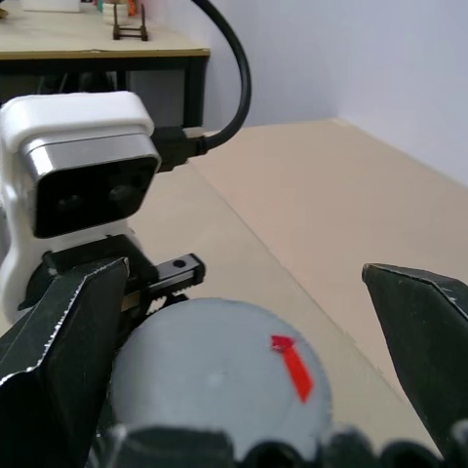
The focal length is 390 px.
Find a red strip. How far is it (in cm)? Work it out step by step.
Location: (283, 345)
Edge pixels: (278, 335), (309, 394)
Size in the image = √((309 - 278)² + (394 - 335)²) = 67 px
True size ≈ 1.5 cm
Depth = focal length · true size / size in the image = 390 · 1.5 / 67 = 8.7 cm
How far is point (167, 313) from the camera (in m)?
0.098
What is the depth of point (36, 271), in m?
0.153
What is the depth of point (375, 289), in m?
0.097
